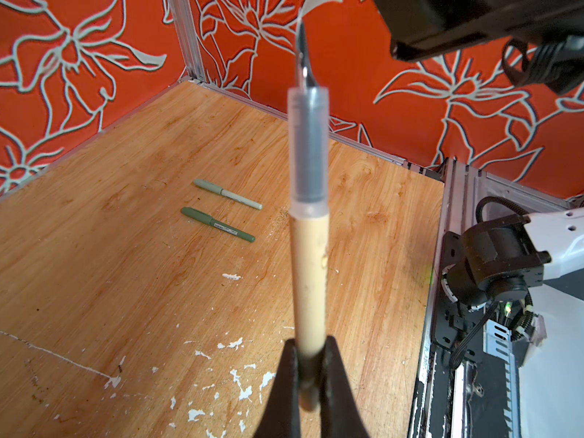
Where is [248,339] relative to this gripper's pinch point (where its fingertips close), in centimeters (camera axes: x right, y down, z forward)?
(-6.4, 10.7, 25.0)

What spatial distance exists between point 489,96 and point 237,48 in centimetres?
59.6

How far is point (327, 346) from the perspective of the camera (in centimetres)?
8.6

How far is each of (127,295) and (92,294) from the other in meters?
0.05

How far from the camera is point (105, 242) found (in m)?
0.41

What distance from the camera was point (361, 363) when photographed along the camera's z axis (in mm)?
337

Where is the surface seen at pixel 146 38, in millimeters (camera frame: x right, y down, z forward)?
(-344, -401, 589)

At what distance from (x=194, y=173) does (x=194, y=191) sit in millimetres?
45

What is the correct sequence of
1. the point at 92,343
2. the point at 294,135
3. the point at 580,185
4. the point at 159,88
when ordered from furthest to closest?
1. the point at 159,88
2. the point at 580,185
3. the point at 92,343
4. the point at 294,135

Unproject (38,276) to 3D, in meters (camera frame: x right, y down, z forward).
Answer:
(-0.368, 0.077, 0.380)

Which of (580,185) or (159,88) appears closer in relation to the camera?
(580,185)

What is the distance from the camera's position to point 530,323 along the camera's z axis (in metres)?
0.37

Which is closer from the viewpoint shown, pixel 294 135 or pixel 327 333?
pixel 294 135

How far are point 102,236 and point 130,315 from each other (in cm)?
14.4

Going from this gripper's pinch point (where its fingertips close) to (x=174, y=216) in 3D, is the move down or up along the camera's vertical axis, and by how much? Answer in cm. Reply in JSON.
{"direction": "up", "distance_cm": 5.2}

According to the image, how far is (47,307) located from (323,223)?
18.03 inches

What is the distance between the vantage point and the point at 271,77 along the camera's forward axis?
2.141 ft

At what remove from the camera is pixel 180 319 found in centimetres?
35.7

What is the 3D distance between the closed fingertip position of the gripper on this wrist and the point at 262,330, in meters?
0.28

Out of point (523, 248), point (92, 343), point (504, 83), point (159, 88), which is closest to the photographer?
point (523, 248)

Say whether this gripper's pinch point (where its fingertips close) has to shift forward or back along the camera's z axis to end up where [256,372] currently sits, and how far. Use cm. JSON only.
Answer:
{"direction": "forward", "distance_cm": 23.0}

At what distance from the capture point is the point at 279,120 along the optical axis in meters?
0.61

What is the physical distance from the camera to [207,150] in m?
0.54

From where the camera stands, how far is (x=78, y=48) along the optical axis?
0.48 m

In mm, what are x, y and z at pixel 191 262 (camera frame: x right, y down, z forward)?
(-159, 64, 402)

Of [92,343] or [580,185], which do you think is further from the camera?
[580,185]

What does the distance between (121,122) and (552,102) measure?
35.13 inches
